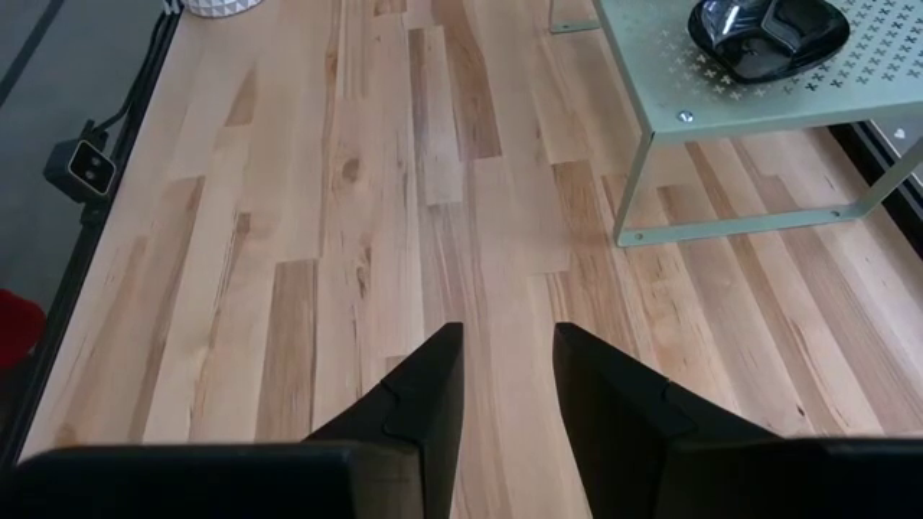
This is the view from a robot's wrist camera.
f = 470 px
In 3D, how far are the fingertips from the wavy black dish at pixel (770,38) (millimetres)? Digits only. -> 295
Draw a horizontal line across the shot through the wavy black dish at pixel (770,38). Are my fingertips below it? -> yes
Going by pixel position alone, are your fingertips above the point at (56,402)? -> yes
